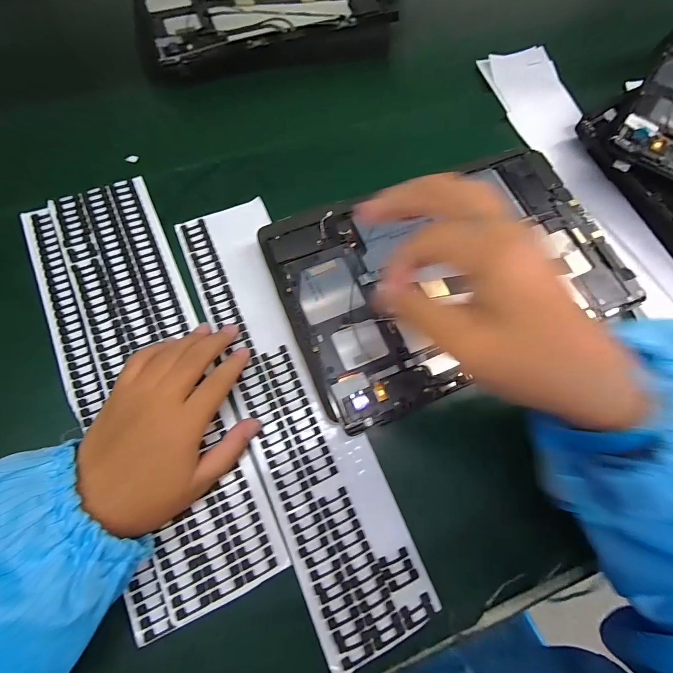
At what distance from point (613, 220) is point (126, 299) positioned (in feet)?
1.337

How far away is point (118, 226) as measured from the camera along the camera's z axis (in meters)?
0.269

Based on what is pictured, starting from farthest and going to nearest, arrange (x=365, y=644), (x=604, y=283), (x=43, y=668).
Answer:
1. (x=604, y=283)
2. (x=365, y=644)
3. (x=43, y=668)

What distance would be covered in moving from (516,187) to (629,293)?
11.4 cm

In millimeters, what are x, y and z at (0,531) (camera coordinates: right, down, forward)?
(-158, 92, 161)

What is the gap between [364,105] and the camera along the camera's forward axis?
355mm

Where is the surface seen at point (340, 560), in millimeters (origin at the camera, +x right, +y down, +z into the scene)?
(2, 138, 211)

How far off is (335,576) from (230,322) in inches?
7.09

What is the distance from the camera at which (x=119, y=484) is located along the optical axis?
0.584 feet

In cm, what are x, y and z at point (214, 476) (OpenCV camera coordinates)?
(-7.3, 8.3, 20.3)

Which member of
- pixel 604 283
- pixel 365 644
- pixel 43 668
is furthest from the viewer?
pixel 604 283

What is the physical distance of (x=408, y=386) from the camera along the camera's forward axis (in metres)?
0.220

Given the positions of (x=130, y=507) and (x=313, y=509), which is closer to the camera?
(x=130, y=507)

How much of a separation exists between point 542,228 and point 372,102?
0.724ft

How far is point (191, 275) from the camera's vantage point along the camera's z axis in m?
0.264

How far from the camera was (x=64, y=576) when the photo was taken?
15.9cm

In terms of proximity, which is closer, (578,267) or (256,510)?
(256,510)

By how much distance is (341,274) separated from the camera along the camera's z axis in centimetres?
24.3

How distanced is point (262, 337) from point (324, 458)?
9.6 centimetres

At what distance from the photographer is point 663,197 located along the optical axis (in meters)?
0.276

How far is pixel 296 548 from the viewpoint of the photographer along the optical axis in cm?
21.2

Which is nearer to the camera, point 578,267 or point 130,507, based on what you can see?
point 130,507

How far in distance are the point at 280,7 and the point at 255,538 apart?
1.548 feet
